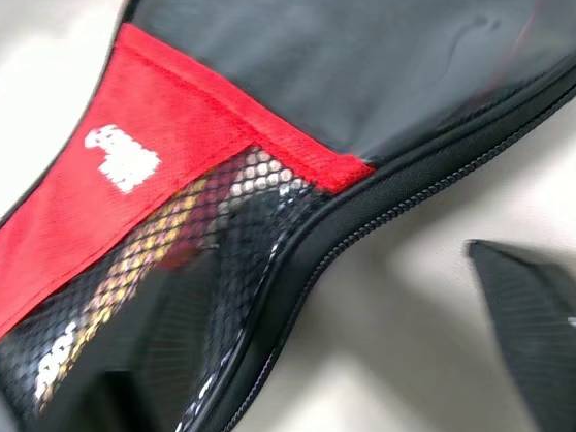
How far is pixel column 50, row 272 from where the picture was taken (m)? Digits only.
0.130
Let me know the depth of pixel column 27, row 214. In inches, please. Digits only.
5.9
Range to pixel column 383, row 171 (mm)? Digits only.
100
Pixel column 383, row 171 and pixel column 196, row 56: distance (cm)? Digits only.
8.2
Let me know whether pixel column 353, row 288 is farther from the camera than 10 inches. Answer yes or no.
no
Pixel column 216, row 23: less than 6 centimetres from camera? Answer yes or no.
no
